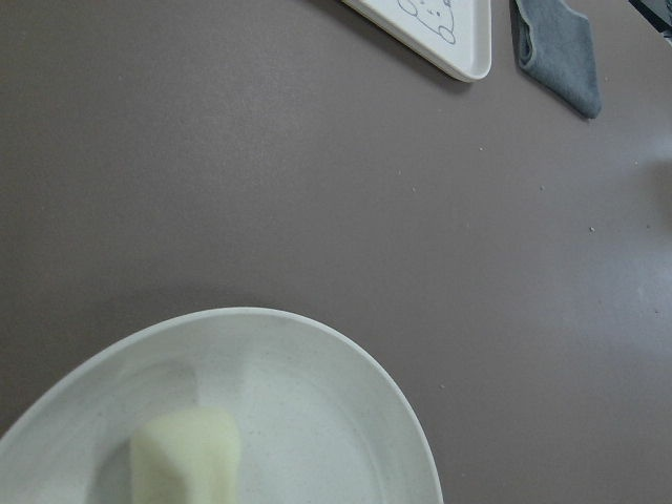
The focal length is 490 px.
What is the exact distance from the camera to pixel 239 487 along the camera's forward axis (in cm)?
20.2

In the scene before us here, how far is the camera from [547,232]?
0.40 meters

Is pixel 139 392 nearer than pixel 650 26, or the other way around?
pixel 139 392

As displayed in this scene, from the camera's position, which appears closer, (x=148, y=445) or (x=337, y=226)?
(x=148, y=445)

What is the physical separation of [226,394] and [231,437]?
0.059 feet

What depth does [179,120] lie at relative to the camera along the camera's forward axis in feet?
0.74

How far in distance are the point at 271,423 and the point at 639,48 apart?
694 millimetres

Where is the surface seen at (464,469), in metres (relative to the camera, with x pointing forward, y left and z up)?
(0.282, -0.074, -0.124)

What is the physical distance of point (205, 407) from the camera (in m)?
0.20

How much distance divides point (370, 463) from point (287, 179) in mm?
148

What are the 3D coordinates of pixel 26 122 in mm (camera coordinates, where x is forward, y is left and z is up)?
(187, 119, 51)

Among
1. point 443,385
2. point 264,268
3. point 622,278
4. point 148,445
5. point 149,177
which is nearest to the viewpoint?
point 148,445

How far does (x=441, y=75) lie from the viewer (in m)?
0.36

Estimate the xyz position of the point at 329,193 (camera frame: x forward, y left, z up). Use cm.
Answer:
(26.8, 0.4, 3.4)

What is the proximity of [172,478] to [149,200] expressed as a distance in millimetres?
111

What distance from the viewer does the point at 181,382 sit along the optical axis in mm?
192

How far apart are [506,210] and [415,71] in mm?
122

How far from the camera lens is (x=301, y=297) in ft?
0.80

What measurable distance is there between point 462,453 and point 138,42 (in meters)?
0.28

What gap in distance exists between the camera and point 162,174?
215 millimetres

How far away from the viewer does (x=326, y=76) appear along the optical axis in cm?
28.8

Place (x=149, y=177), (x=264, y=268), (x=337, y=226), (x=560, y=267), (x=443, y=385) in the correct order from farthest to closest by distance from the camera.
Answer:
(x=560, y=267) > (x=443, y=385) > (x=337, y=226) > (x=264, y=268) > (x=149, y=177)

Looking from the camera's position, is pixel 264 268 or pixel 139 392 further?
pixel 264 268
